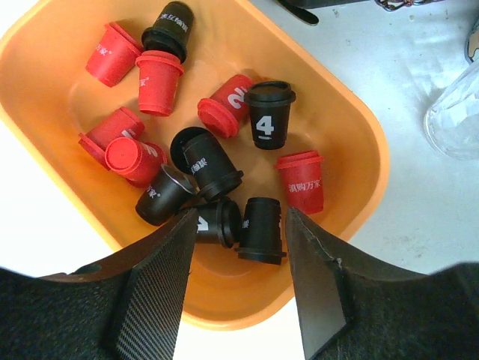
gripper close to the black capsule: should it move right or left to line up?
right
Looking at the picture, are the fingertips to the right or to the left of the orange storage basket at (353, 130)?
left
Is the orange storage basket at (353, 130) down or up from the black capsule, going by the image?
up
